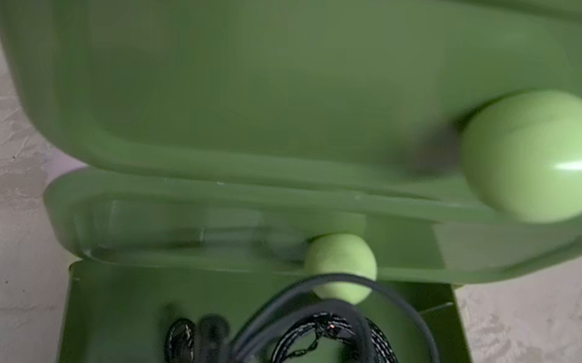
[request] Would you say the point at (482, 97) sits under 0.04 meters away from the camera? Write 1 for yes and 0 for no.
[reply] 0
[request] In terms of distance to the camera, which is greater: the point at (315, 121) or the point at (559, 346)?
[reply] The point at (559, 346).
[request] Please report the distance between the lens and the point at (399, 254). Measure in meters.
[reply] 0.162 meters.
